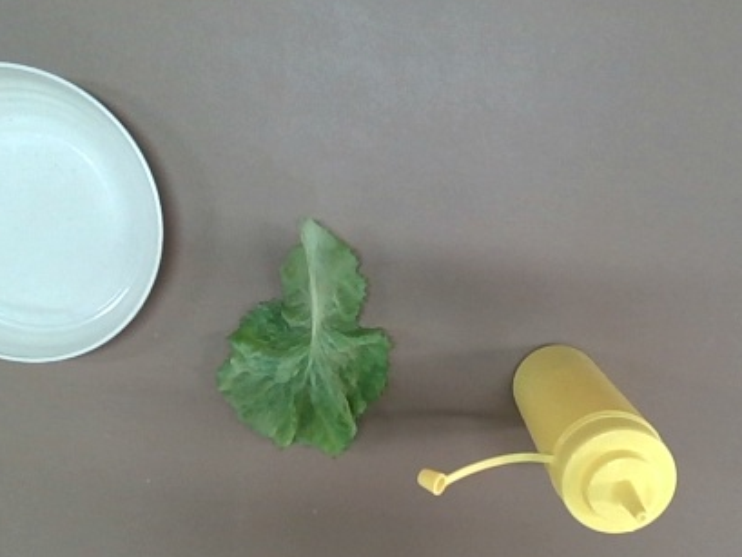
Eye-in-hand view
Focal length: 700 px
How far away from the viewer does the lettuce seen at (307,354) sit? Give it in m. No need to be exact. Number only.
0.50
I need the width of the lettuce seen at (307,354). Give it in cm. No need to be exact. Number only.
11
